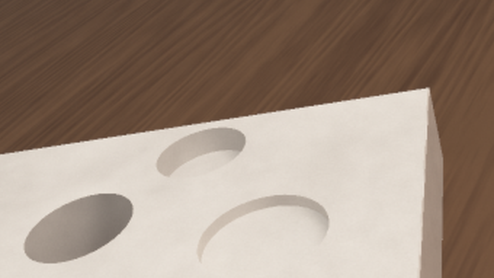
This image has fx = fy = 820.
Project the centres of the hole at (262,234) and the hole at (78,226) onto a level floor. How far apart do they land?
75 millimetres

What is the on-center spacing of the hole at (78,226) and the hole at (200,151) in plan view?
56 millimetres

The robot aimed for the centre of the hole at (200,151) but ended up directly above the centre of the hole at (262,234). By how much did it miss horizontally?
69 millimetres

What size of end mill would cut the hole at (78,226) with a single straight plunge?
42 millimetres

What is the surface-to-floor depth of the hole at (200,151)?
11 millimetres

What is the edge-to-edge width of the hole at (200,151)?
37 millimetres

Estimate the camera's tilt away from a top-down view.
63°

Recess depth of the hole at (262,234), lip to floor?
4 millimetres

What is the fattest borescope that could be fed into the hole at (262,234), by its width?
43 millimetres

